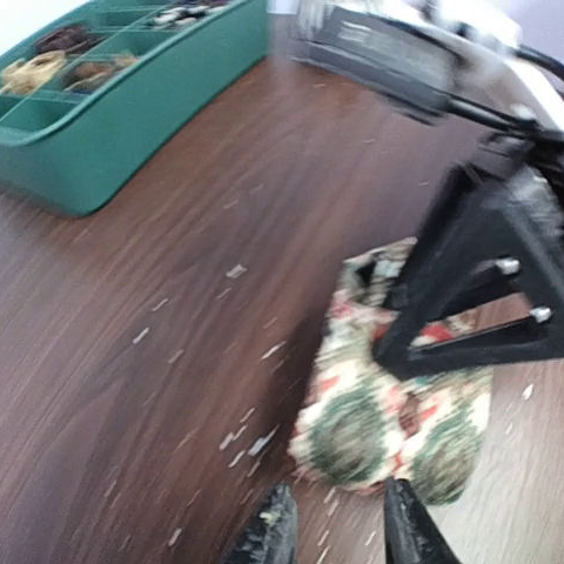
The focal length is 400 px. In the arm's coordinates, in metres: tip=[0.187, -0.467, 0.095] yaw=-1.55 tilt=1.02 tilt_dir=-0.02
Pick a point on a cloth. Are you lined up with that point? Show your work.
Cloth: at (369, 428)
Spot straight below the gripper: (331, 507)
Offset right in the image ≈ 0.013 m
Offset up in the image ≈ 0.026 m
Image right, in the arm's axes = (cos(yaw), sin(yaw)) = (cos(-1.55), sin(-1.55)) = (0.021, -1.000)
Image up, in the arm's axes = (-sin(yaw), cos(yaw)) = (1.000, 0.021)
Move = offset right × image right + offset up × image up = 0.013 × (0.021, -1.000) + 0.026 × (1.000, 0.021) = (0.026, -0.012) m
New position = tip + move = (0.187, -0.467) + (0.026, -0.012) = (0.213, -0.479) m
Distance to move = √(0.026² + (-0.012)²) = 0.029 m
Lined up (within 0.02 m)? 0.029 ≥ 0.02, so no
